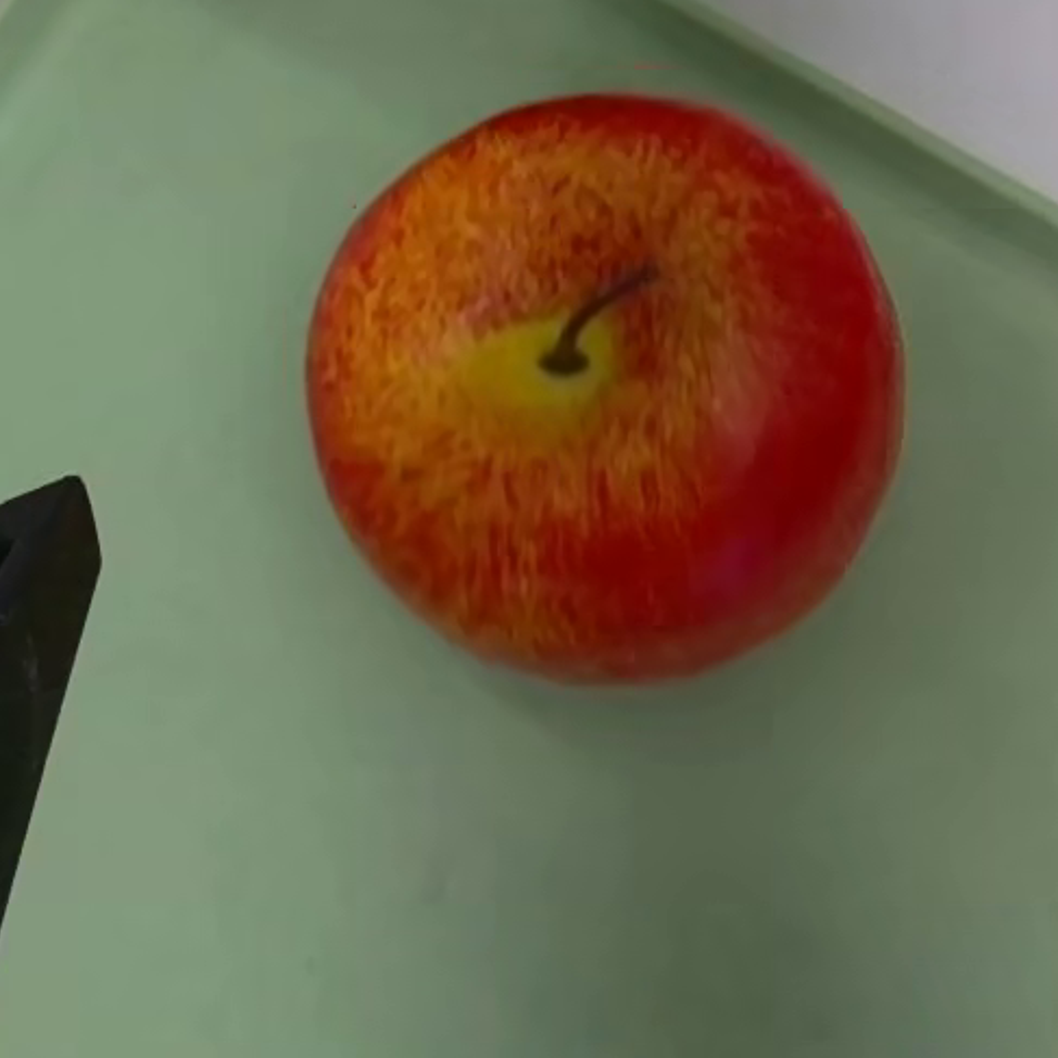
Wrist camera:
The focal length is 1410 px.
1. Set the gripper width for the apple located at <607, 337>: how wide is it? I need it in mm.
approx. 72 millimetres
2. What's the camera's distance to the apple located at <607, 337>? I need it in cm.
approx. 16.8 centimetres
